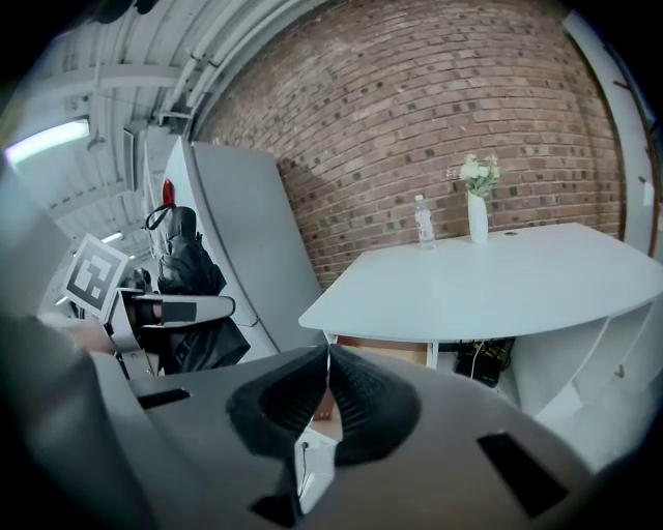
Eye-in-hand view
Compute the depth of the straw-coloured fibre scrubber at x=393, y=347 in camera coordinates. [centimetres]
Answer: not in frame
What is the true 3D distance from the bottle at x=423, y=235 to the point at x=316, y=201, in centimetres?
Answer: 59.7 centimetres
